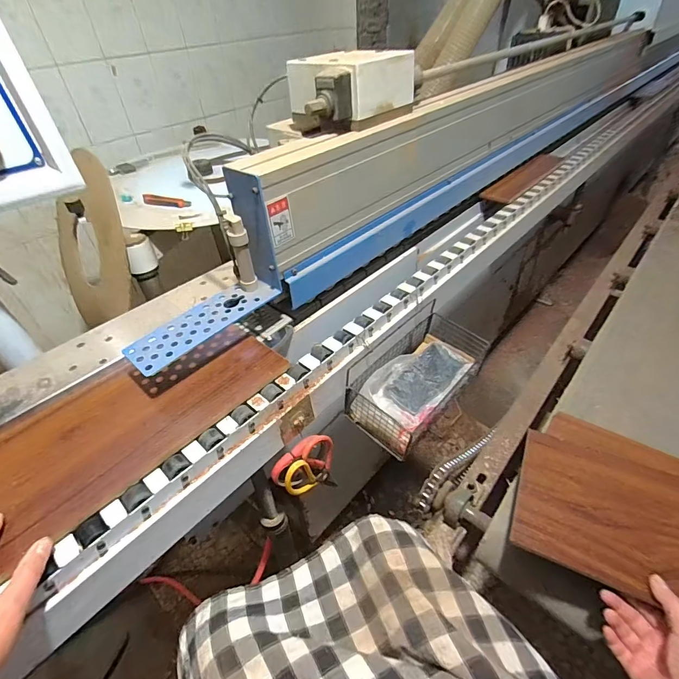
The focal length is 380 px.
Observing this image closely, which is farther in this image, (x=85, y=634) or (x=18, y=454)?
(x=85, y=634)

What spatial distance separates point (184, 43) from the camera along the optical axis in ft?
6.576

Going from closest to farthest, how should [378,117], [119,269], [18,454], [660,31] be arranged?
1. [18,454]
2. [378,117]
3. [119,269]
4. [660,31]

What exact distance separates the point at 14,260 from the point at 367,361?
190.9 centimetres

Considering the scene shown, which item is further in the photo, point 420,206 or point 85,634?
point 85,634

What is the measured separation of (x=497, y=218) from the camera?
0.914 meters

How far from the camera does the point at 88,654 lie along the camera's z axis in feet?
3.431

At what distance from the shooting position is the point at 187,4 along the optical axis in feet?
6.390

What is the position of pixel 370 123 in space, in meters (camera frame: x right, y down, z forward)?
(0.050, -0.355, 0.623)

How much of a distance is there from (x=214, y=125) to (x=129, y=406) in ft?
7.337

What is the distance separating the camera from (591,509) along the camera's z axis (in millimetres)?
523

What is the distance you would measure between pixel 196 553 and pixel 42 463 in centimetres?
96.1

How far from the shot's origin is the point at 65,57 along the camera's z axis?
165.4 cm

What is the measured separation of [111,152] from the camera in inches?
74.43

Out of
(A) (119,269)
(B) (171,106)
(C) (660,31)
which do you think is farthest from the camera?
(B) (171,106)

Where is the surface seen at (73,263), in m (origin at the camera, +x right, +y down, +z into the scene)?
(-0.875, -0.249, 1.251)

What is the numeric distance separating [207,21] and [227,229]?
2359 mm

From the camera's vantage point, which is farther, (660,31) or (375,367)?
(660,31)

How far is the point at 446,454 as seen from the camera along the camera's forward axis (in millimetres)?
1507

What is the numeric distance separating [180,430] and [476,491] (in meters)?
0.533

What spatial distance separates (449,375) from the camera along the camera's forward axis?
72.0 cm

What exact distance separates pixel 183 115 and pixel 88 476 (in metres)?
2.219

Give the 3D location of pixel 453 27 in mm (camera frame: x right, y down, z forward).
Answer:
(438, -1201, 1464)
